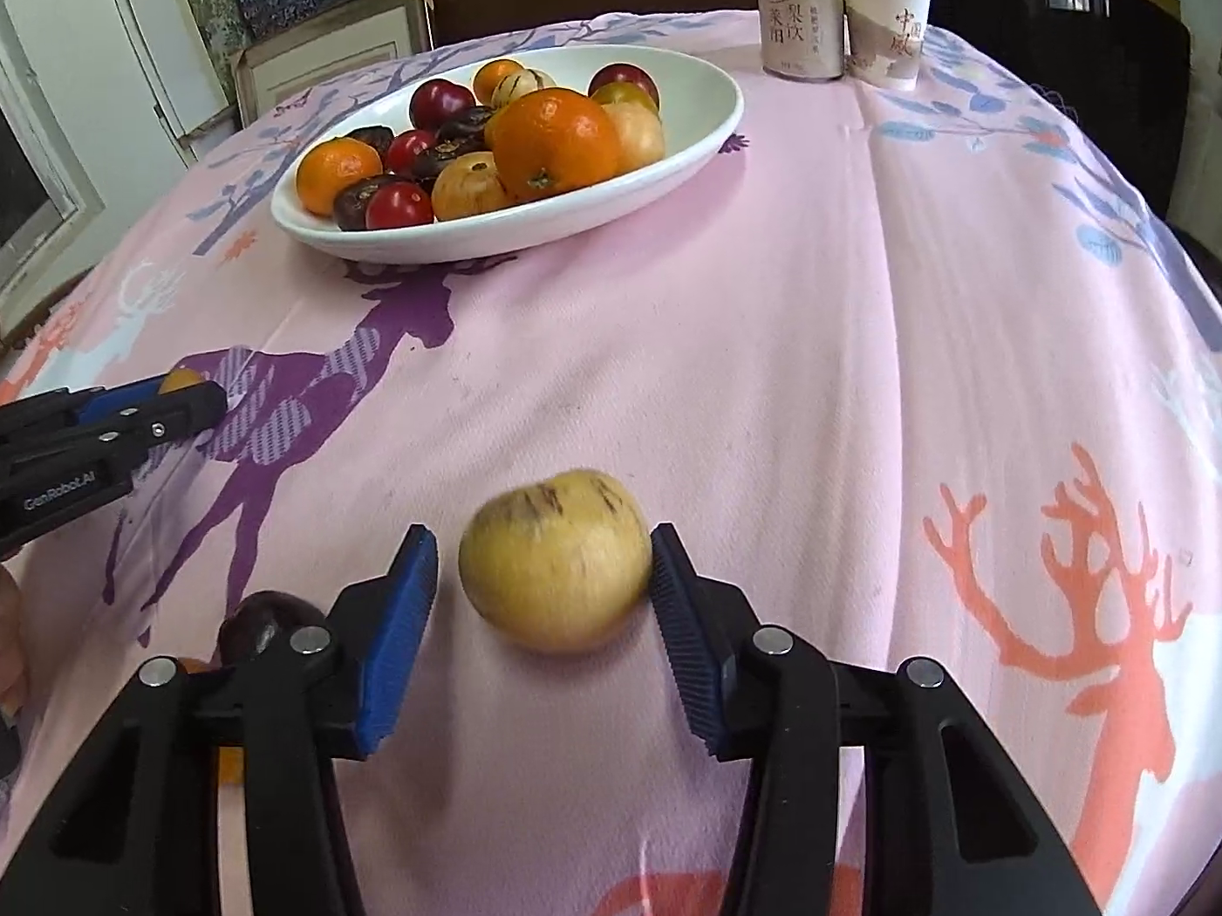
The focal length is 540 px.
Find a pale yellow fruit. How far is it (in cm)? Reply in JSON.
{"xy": [552, 557], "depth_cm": 9.8}
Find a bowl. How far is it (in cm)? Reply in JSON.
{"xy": [703, 104], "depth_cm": 24.5}
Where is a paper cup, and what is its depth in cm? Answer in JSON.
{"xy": [887, 10], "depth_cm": 22.9}
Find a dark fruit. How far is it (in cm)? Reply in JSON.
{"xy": [436, 100], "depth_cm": 28.0}
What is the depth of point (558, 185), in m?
0.171
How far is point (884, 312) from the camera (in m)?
0.155
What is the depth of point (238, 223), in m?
0.334
